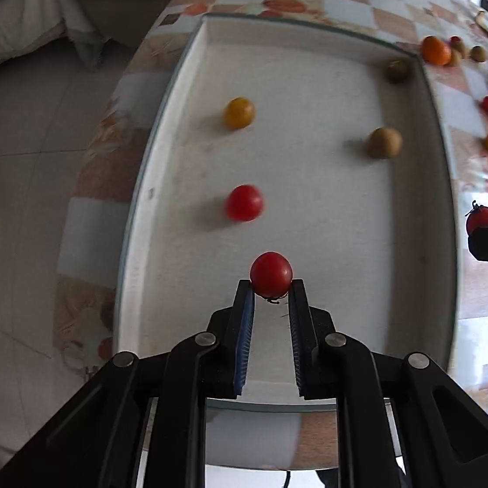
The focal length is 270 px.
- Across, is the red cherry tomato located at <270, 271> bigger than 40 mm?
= no
